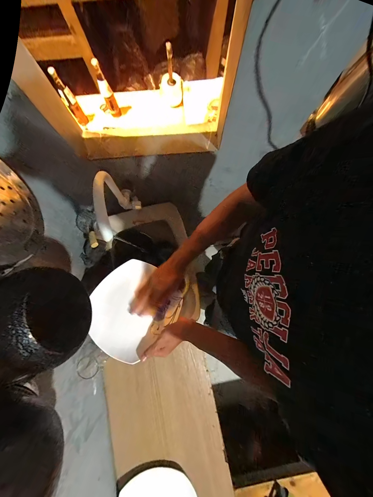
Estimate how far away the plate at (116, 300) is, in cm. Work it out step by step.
Edge pixels: (131, 259), (132, 365)
Physical size: about 31.7 cm
Size in pixels = sqrt((132 - 131)^2 + (365 - 259)^2) = 106 px
Focal length: about 180 px
Depth = focal length * physical size / size in pixels = 180 * 31.7 / 106 = 53.8 cm
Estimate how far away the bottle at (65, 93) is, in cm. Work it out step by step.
Edge pixels: (48, 66), (85, 126)
Physical size: about 33.8 cm
Size in pixels = sqrt((85 - 48)^2 + (126 - 66)^2) = 70 px
Depth = focal length * physical size / size in pixels = 180 * 33.8 / 70 = 86.9 cm
